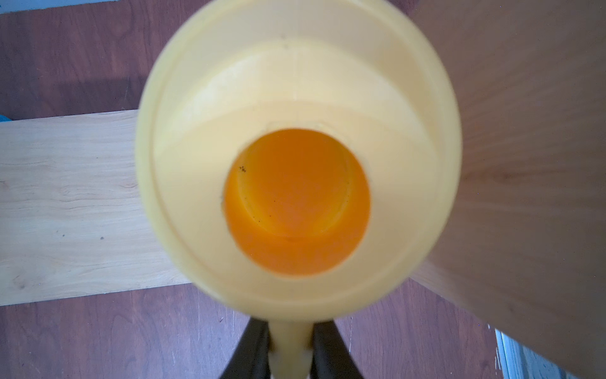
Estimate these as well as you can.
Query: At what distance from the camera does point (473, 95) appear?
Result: ~8.5 centimetres
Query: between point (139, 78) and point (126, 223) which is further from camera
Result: point (139, 78)
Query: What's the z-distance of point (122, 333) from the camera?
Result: ~26.1 centimetres
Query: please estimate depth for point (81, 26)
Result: ~28.5 centimetres
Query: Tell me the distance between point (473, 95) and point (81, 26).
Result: ~44.2 centimetres
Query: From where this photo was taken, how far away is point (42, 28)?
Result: ~28.3 centimetres
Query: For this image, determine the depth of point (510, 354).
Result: ~27.4 centimetres
